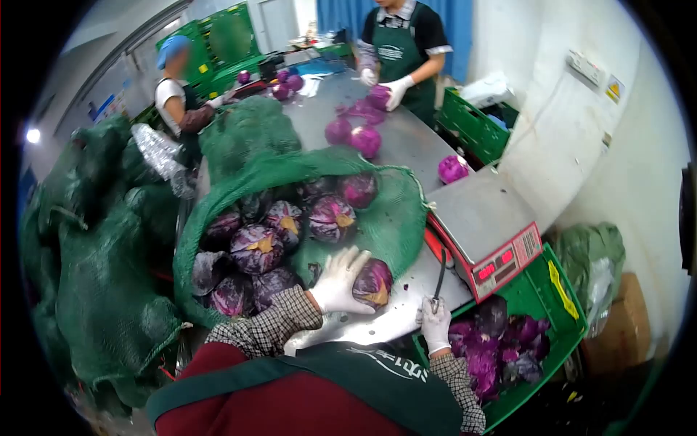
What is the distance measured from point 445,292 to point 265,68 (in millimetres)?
1978

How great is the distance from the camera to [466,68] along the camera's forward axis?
1.35 metres

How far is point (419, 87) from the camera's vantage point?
103.4 cm

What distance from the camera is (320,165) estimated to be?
61.9 cm

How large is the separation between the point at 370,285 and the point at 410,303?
157 millimetres

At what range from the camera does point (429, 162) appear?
3.855ft

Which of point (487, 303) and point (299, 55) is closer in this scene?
point (487, 303)

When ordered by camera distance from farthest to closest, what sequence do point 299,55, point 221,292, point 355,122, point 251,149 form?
point 299,55
point 355,122
point 251,149
point 221,292

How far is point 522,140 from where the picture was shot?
34.95 inches

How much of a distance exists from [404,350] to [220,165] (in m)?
0.79

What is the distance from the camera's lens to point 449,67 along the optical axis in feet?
4.85

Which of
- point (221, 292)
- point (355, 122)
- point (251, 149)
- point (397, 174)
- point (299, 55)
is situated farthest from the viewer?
point (299, 55)

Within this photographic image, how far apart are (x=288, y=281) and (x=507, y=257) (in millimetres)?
552

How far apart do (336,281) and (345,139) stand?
0.54 meters

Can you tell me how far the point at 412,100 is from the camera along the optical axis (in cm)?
103.3

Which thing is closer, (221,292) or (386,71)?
(221,292)

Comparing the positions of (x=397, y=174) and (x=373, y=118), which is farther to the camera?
(x=373, y=118)

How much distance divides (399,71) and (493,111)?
3.139 feet

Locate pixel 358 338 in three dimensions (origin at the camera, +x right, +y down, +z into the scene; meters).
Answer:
(0.004, 0.282, 0.473)

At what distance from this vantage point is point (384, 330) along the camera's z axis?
0.48m

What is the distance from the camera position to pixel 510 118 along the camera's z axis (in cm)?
108.8

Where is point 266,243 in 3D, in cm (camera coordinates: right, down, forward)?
(-19.6, 5.2, 45.2)

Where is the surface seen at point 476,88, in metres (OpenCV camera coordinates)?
(0.823, -0.899, 1.173)
